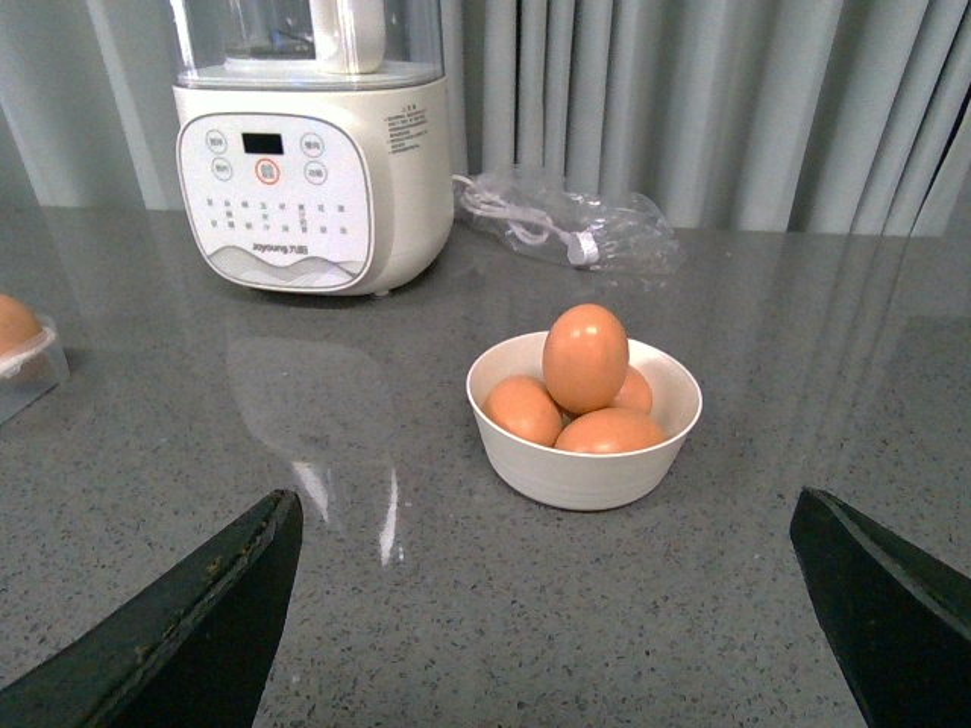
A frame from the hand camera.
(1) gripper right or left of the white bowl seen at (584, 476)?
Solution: left
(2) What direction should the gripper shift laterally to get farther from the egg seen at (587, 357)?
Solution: left
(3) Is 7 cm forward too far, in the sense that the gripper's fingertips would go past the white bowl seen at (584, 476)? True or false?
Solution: false
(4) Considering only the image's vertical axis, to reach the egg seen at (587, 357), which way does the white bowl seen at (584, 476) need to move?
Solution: up
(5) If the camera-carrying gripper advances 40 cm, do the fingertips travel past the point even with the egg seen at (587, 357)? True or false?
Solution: true
